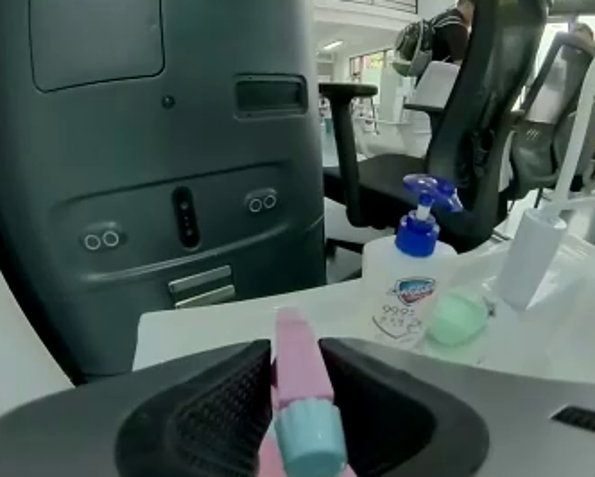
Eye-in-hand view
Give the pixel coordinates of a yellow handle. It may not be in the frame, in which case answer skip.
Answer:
skip
At which pixel can you see an office chair, and how far away, in cm? It may not be in the frame, in which case answer skip.
Answer:
(x=504, y=92), 49.4 centimetres
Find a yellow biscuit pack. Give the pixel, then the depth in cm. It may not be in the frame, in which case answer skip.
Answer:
skip
